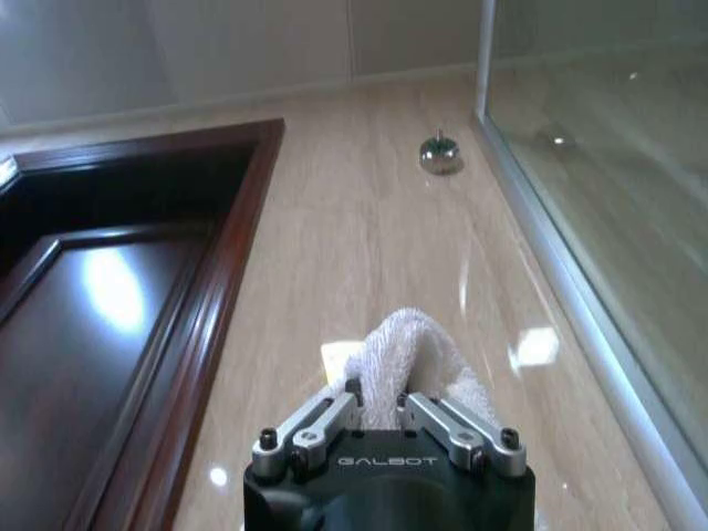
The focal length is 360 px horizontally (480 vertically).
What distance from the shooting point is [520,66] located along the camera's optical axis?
2.474ft

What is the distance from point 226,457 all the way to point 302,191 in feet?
1.616

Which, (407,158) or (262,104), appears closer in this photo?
(407,158)

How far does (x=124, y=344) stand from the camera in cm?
73.0

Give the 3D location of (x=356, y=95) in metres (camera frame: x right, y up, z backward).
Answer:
(-0.001, 0.420, -1.167)

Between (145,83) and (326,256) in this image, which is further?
(145,83)

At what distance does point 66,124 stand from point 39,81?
11.5 cm

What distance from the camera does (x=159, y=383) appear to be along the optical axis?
65.6cm

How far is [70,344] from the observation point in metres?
0.749

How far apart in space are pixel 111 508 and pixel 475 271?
0.617 m

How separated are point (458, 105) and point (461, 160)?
262 mm

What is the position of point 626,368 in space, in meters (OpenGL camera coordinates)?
(0.313, -0.087, -0.417)

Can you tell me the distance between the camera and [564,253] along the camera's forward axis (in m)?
0.544

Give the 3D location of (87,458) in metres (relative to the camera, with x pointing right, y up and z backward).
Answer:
(-0.434, -0.230, -0.579)

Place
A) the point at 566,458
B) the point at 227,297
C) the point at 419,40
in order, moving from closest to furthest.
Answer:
the point at 566,458 → the point at 227,297 → the point at 419,40

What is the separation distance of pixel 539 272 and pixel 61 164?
1.253 metres

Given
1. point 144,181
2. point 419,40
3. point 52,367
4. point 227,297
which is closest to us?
point 227,297

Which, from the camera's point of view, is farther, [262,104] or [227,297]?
[262,104]

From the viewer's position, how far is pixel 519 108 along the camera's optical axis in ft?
2.504

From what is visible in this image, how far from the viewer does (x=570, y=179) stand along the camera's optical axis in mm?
593

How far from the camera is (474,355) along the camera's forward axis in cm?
49.3

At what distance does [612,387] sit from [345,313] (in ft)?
1.172

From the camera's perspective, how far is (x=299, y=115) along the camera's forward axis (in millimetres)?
1113
